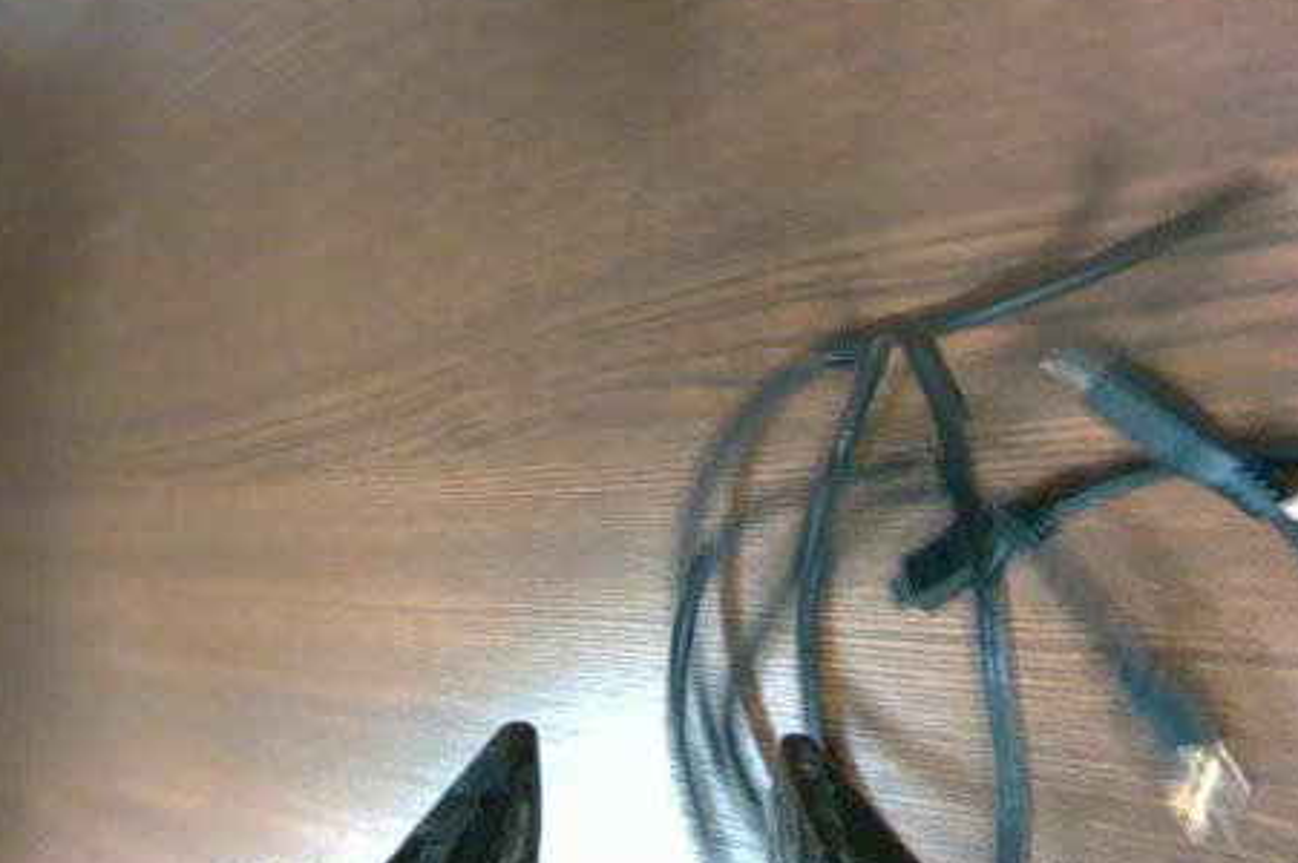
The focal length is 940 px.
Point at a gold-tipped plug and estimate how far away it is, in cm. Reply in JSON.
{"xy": [1210, 792], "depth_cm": 20.6}
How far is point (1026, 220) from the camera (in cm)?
22.1
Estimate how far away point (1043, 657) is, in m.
0.226
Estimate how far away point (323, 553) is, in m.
0.414
